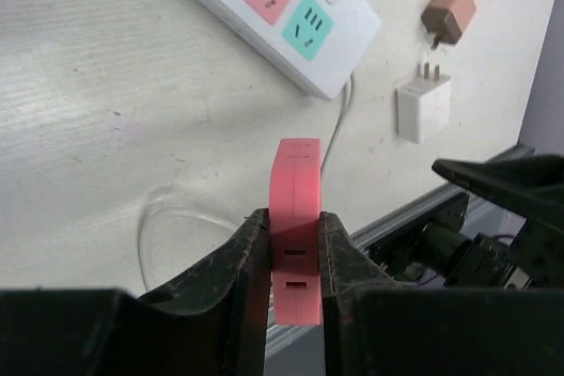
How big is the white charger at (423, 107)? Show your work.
True size: about 7.5 cm
Opposite edges: (423, 68), (423, 140)
Size in pixels = 140 - 68 = 72 px
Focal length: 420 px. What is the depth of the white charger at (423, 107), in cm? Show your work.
Distance from the camera = focal length * true size / size in pixels = 420 * 7.5 / 72 = 43.8 cm
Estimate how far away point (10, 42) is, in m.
0.21
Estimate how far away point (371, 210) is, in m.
0.49
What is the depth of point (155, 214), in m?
0.31
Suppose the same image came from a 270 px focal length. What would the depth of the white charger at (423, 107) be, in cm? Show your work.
Distance from the camera = focal length * true size / size in pixels = 270 * 7.5 / 72 = 28.1 cm
